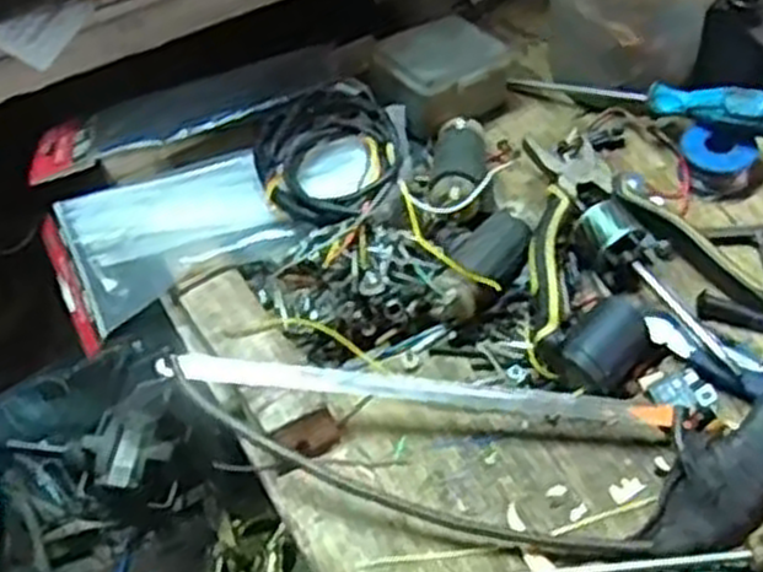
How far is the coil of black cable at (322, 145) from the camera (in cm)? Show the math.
Edges: (274, 206), (382, 104)
Actual size ≈ 10.0 cm
Size in the image = √((382 - 274)² + (206 - 104)²) = 149 px
Focal length ≈ 960 px
Distance = focal length · actual size / size in the image = 960 · 10.0 / 149 = 64.4 cm
